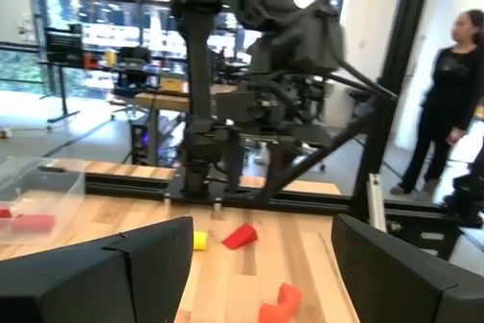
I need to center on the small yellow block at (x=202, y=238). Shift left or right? left
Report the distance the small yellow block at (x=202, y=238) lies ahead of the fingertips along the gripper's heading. about 359 millimeters
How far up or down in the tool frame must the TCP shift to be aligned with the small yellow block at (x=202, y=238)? down by 222 millimeters
